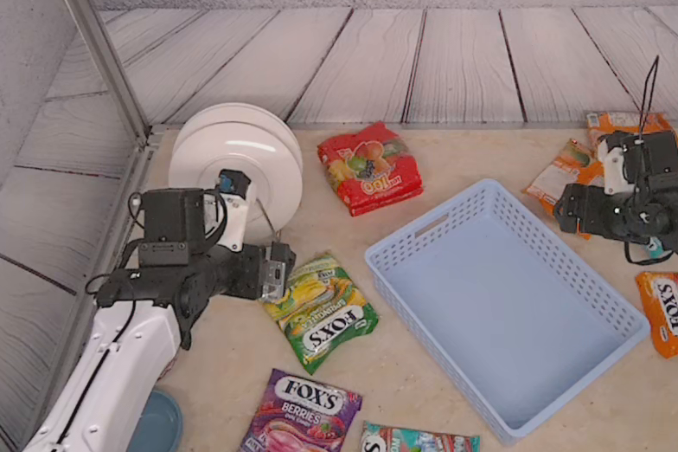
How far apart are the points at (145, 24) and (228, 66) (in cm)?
15.0
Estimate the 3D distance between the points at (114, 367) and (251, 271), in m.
0.258
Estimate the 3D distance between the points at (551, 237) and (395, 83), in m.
0.413
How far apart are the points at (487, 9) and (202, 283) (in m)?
0.660
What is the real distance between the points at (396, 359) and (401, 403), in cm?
6.3
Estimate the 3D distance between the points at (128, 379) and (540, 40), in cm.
84.9
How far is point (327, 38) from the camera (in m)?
1.116
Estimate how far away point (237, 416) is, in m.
0.885
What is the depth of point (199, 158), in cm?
96.4
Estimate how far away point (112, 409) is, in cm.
47.7
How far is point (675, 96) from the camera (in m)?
1.230
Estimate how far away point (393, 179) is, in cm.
109.6
